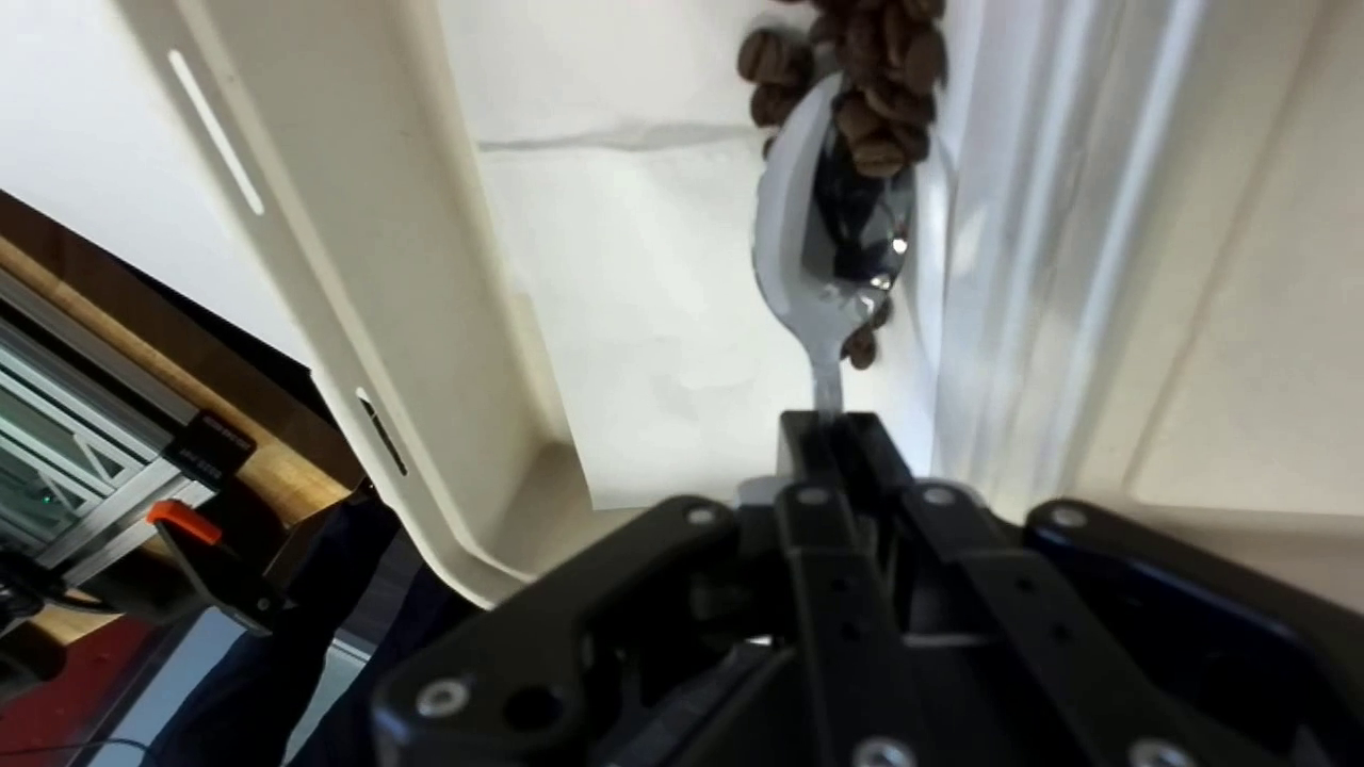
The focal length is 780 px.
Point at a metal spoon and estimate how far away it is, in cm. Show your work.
Pixel: (831, 232)
Opposite edges: (754, 239), (907, 252)
Size in the image = √((907 − 754)² + (252 − 239)²) = 154 px
True size ≈ 3.4 cm
Distance from the camera = focal length × true size / size in the image = 780 × 3.4 / 154 = 17.2 cm
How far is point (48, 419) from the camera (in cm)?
45.6
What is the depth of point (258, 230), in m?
0.163
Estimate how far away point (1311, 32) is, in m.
0.133
